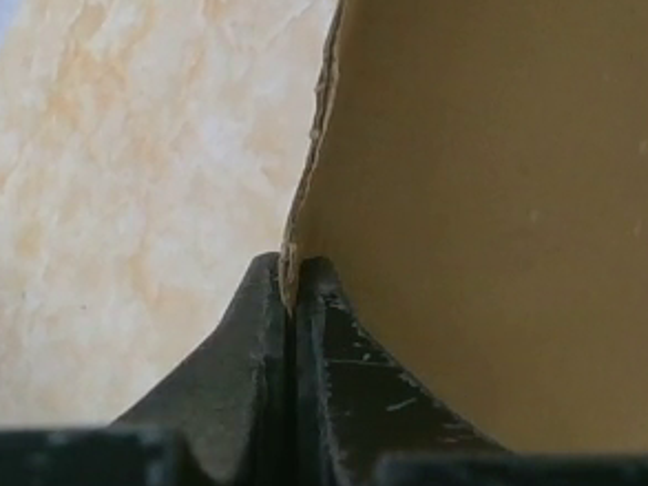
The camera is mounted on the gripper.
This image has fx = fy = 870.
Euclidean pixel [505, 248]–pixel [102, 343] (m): 0.321
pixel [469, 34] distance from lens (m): 0.178
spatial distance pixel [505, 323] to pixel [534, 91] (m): 0.054
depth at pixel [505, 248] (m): 0.199
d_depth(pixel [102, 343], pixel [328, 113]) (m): 0.316
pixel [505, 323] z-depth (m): 0.205
